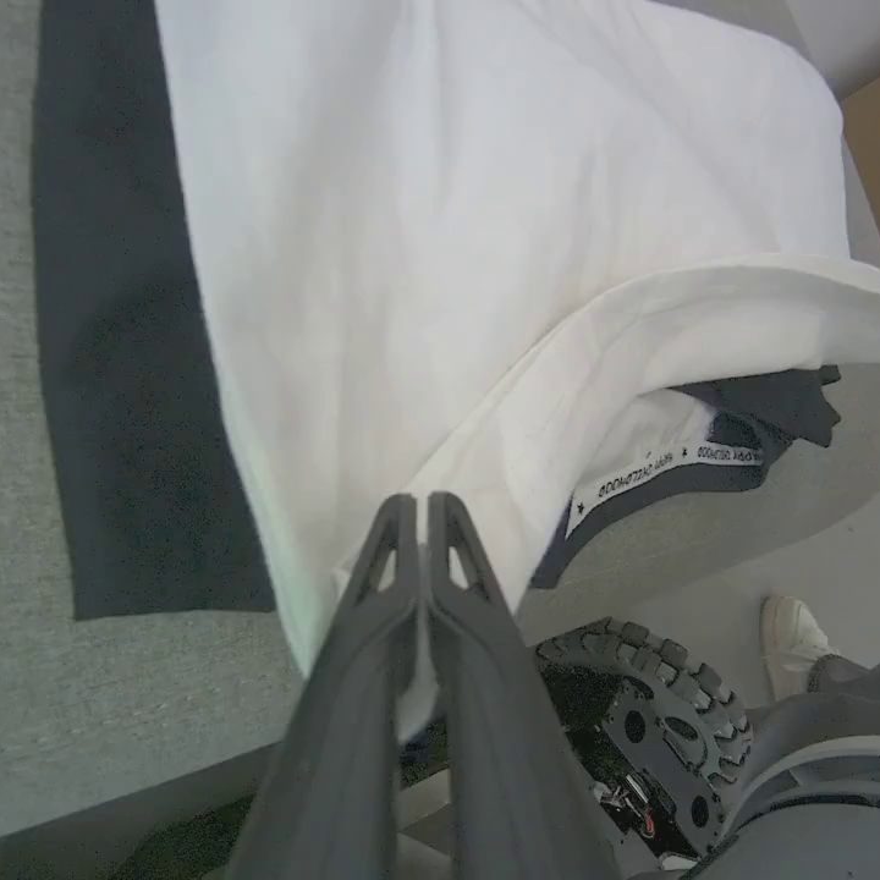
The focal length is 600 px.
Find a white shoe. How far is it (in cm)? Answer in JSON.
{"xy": [797, 645], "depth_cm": 93.3}
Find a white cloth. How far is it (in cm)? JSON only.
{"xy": [515, 185], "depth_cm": 17.3}
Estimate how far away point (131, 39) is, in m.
0.138
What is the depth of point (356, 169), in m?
0.149
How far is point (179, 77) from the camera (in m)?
0.132
